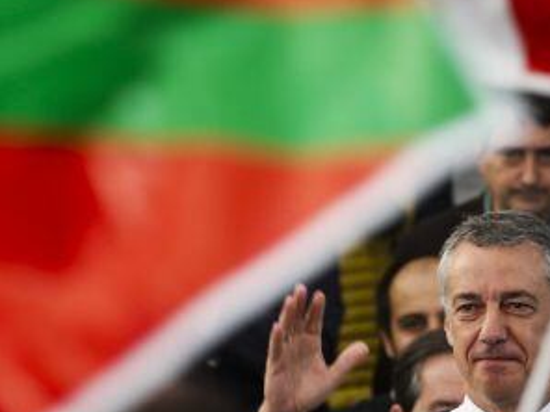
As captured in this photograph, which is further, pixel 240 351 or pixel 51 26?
pixel 240 351

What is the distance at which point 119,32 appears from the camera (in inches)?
307

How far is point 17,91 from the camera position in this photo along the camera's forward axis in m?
7.74

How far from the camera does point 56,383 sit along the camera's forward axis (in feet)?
24.0

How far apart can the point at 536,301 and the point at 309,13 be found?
21.9 ft

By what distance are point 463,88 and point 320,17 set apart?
0.76ft

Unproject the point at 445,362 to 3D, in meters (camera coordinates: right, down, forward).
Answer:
(0.48, 0.45, 16.42)

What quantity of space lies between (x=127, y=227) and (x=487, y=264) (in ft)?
23.1

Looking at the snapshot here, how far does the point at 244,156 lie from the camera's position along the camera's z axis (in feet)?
25.3

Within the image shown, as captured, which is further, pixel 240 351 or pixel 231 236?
pixel 240 351

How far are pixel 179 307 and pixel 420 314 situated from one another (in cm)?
1063

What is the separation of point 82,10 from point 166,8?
12cm

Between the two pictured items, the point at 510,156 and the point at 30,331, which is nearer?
the point at 30,331

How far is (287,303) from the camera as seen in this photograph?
12.1 metres

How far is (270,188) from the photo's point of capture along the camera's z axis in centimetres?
767

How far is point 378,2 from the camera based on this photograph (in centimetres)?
790

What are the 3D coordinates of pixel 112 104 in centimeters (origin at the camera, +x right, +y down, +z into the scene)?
(-22, -14, 778)

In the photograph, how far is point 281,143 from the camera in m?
7.76

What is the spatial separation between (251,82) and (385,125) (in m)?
0.19

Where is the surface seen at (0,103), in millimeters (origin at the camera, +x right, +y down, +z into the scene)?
(-369, -139, 7746)

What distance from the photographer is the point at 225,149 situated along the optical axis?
772cm
